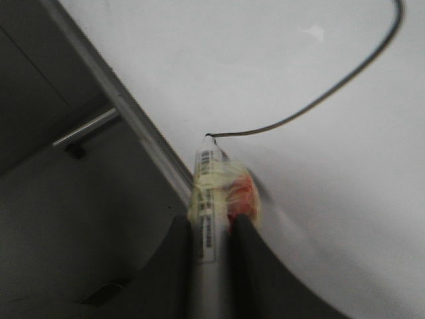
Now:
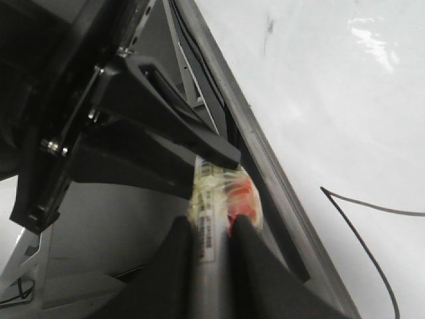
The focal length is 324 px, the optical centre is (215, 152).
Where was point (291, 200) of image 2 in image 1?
[169, 155]
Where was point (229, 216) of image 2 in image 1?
moved
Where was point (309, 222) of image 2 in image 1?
[189, 173]
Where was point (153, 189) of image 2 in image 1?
moved
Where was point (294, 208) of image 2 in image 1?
[173, 163]
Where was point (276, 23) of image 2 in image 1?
out of view
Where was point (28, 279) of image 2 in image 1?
out of view
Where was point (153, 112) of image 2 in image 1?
out of view
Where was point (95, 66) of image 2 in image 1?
out of view
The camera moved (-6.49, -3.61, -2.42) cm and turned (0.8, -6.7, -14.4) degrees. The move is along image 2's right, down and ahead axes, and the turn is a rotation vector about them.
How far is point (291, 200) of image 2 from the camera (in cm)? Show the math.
Match in image 1: (169, 155)
Lens distortion: small
Without the rotation = (169, 155) rotated by (-0.8, 6.7, 14.4) degrees = (207, 153)
Shift in x = 207 - 291 = -84 px
Pixels from centre = 207 - 215 = -8 px
Depth = (focal length * move right - pixels from centre * move ahead) / shift = (324 * (-6.49) - (-8) * (-2.42)) / (-84) = (-2102.76 - 19.36) / (-84) = -2122.12 / (-84) = 25.3 cm
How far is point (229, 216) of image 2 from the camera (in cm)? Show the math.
Match in image 1: it moved, so can't triangulate
Depth: about 11.3 cm
